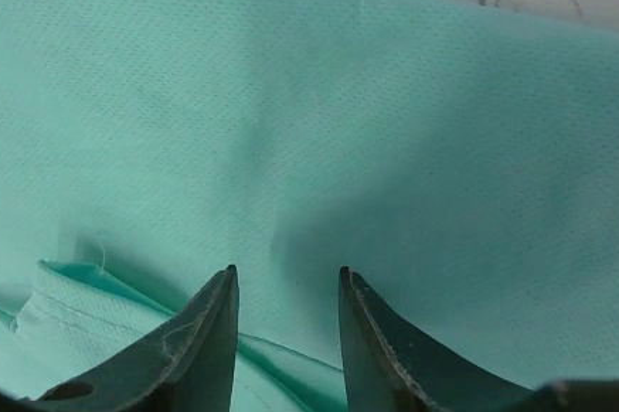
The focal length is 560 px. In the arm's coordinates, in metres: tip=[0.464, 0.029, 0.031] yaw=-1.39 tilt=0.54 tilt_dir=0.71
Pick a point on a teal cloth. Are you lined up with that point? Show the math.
Teal cloth: at (533, 180)
Going straight down, the gripper lands at: (303, 258)
Gap right in the image ≈ 0.059 m
Gap up in the image ≈ 0.031 m
Image right, in the arm's axes = (cos(yaw), sin(yaw)) = (cos(-1.39), sin(-1.39)) = (0.180, -0.984)
Image up, in the arm's axes = (-sin(yaw), cos(yaw)) = (0.984, 0.180)
Move = gap right × image right + gap up × image up = 0.059 × (0.180, -0.984) + 0.031 × (0.984, 0.180) = (0.041, -0.052) m
Goal = tip + move = (0.464, 0.029) + (0.041, -0.052) = (0.505, -0.023) m
Distance to move = √(0.041² + (-0.052)²) = 0.066 m
Lined up (within 0.02 m)? 0.066 ≥ 0.02, so no
